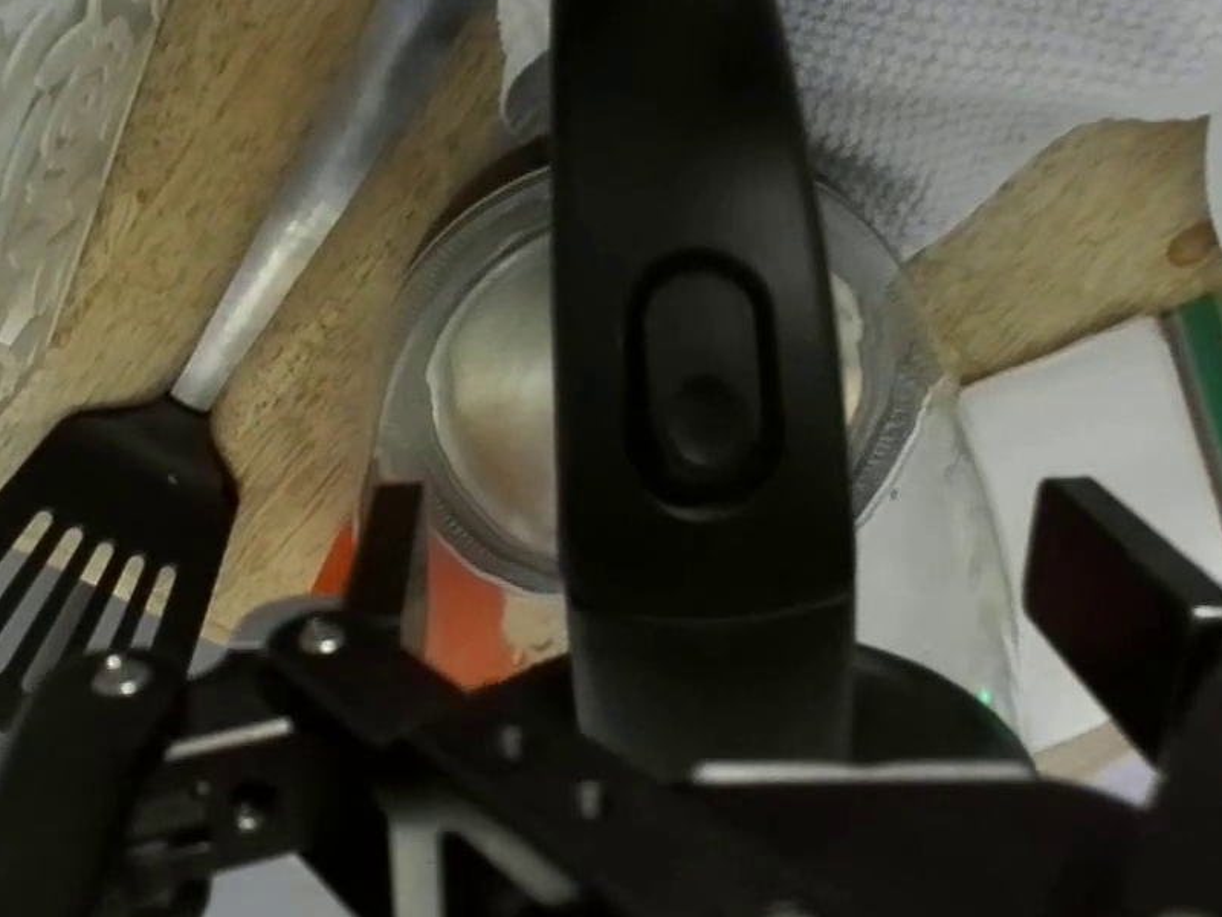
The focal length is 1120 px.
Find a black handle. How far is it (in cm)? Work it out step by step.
Pixel: (701, 197)
Endpoints: (553, 336), (835, 322)
Size in the image = √((835 - 553)² + (336 - 322)²) = 282 px
True size ≈ 3.5 cm
Depth = focal length × true size / size in the image = 1120 × 3.5 / 282 = 13.9 cm
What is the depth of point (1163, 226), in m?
0.314
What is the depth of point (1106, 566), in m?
0.138
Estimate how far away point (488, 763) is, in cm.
8.9
